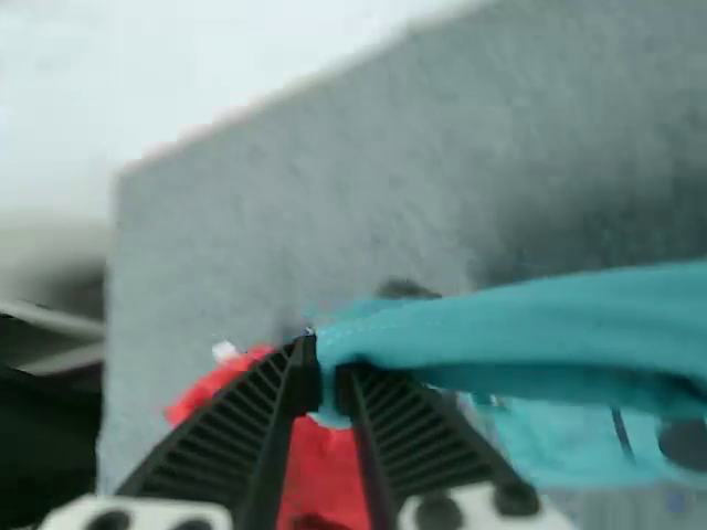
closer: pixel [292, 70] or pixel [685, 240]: pixel [685, 240]
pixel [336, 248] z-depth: 413 mm
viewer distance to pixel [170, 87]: 501 mm
